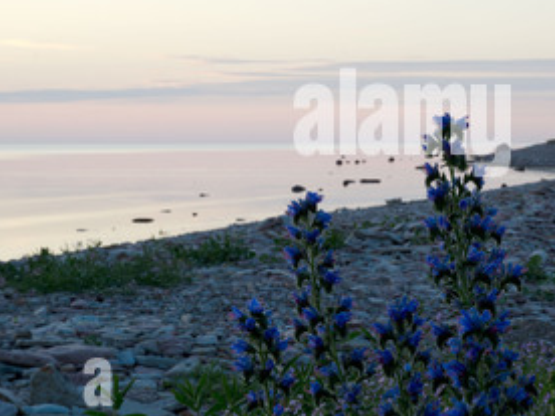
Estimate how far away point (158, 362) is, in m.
7.770
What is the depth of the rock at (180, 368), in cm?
727.0
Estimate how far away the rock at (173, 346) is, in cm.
827.3
